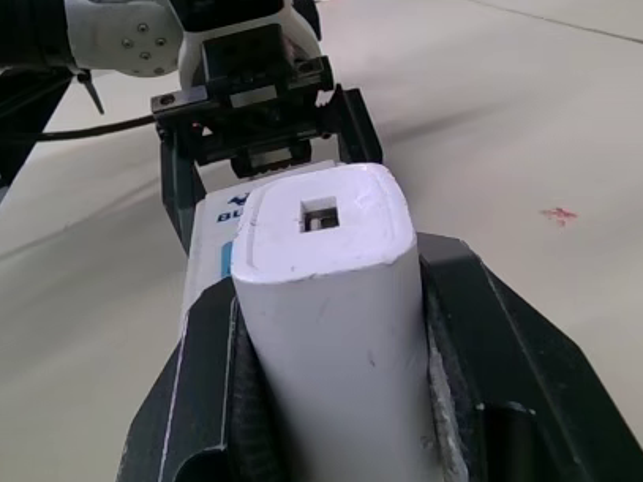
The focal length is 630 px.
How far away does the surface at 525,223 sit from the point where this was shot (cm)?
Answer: 22.7
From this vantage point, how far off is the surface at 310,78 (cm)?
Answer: 25.2
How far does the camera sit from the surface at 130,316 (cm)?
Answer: 24.9
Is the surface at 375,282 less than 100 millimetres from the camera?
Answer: Yes.
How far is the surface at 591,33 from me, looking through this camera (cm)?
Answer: 40.3
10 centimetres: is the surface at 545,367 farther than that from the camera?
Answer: No.
